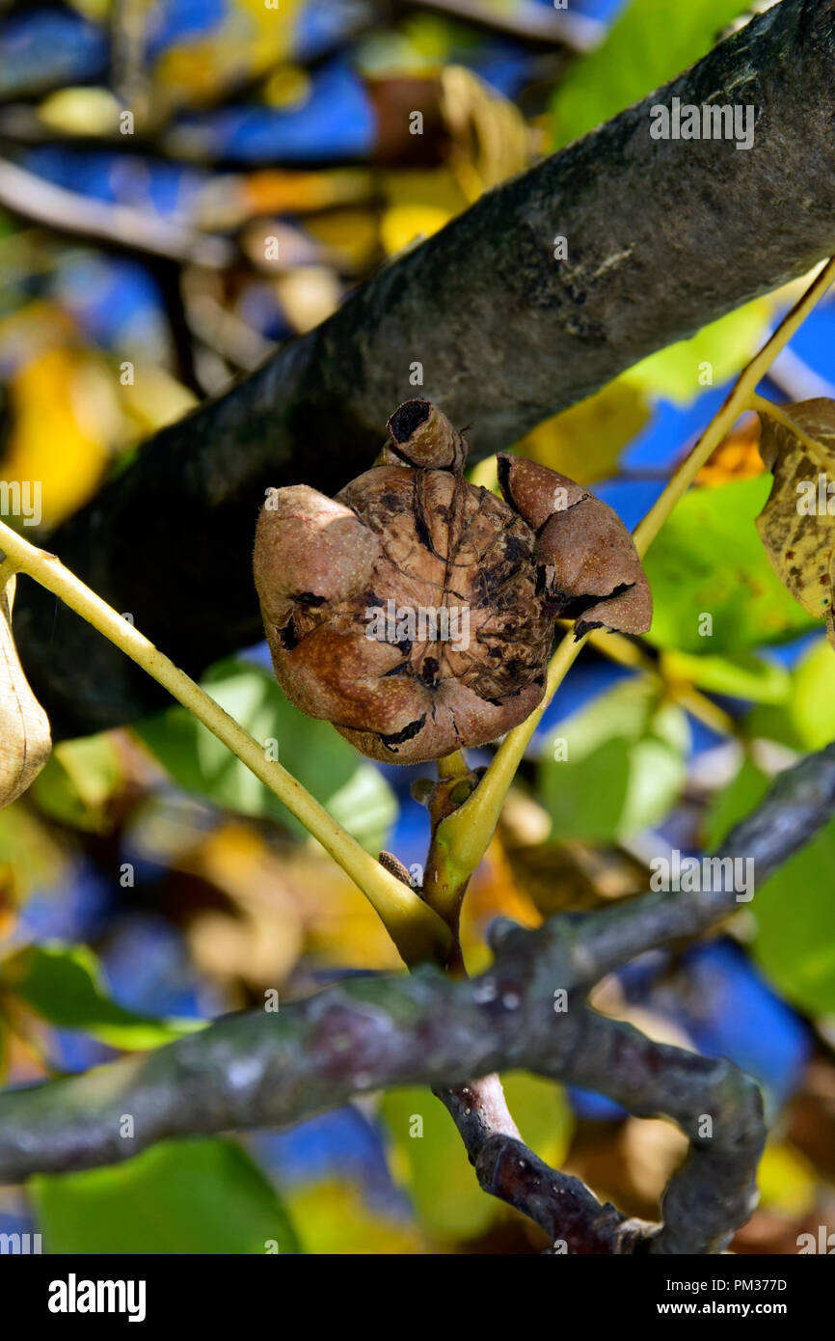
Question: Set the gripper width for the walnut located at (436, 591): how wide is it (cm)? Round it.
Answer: About 5cm across.

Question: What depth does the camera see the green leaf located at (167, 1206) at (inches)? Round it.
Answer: The camera is 11in from the green leaf located at (167, 1206).

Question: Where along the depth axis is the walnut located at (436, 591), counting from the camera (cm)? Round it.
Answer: Roughly 21cm.

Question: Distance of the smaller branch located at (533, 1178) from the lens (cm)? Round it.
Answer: Its depth is about 20cm.

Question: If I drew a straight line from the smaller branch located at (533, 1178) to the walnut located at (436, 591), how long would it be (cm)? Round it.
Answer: About 8cm, straight-line.

